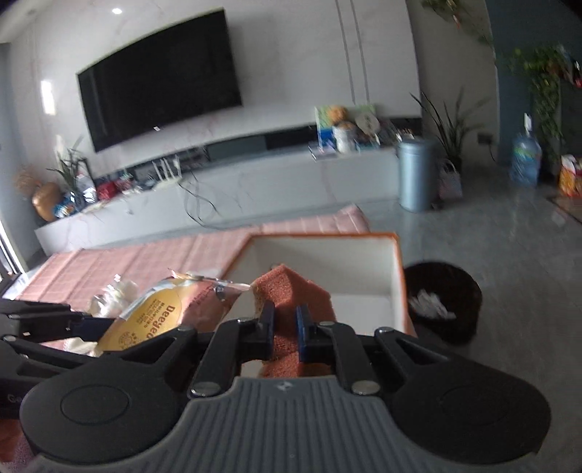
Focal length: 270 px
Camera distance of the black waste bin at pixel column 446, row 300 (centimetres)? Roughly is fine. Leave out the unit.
67
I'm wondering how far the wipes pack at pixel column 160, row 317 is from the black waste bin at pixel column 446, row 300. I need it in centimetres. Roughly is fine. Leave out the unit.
74
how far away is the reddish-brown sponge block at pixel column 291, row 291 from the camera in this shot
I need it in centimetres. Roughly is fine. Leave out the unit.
16
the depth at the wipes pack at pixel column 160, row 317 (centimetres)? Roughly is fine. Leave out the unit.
17
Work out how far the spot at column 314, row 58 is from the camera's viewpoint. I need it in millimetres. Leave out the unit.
1398
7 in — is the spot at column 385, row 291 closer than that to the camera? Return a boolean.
false
